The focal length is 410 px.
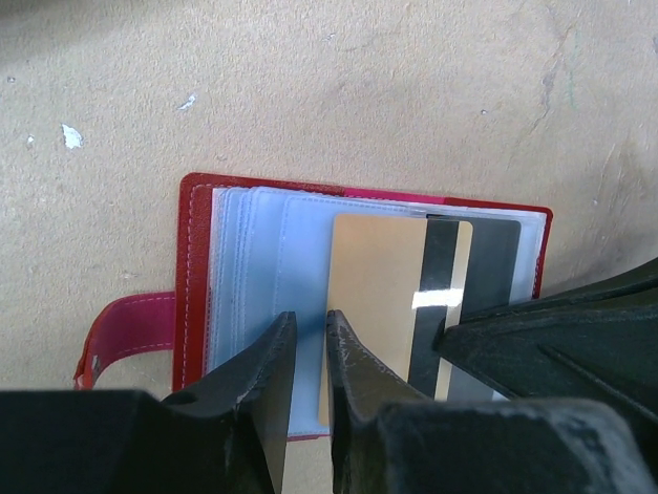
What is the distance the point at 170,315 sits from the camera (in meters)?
0.143

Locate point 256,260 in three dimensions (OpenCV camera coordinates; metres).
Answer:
(-0.026, 0.005, 0.147)

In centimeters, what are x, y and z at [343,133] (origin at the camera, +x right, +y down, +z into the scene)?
(0.6, -4.2, 15.3)

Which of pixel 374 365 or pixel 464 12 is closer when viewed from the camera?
pixel 374 365

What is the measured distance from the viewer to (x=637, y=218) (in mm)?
209

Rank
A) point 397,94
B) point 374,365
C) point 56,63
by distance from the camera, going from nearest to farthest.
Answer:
point 374,365
point 56,63
point 397,94

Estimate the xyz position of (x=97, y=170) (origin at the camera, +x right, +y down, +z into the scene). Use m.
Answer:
(-0.074, -0.024, 0.130)

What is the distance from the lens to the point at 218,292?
0.147 metres

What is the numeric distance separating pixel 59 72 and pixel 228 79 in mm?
50

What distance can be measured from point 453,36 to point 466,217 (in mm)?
72

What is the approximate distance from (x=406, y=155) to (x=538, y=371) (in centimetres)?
9.4

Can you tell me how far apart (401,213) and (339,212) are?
26mm

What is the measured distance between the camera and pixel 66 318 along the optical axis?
13.4cm

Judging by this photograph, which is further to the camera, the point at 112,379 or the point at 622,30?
the point at 622,30

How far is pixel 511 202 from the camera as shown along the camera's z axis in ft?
0.597

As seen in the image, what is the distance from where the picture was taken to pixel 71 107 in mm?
125

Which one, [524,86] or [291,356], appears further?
[524,86]

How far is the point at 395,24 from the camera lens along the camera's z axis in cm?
15.2

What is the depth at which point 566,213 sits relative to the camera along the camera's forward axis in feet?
0.635

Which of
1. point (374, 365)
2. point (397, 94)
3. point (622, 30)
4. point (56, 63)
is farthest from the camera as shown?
point (622, 30)

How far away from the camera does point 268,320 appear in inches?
5.98

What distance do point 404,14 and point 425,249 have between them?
9.0 centimetres
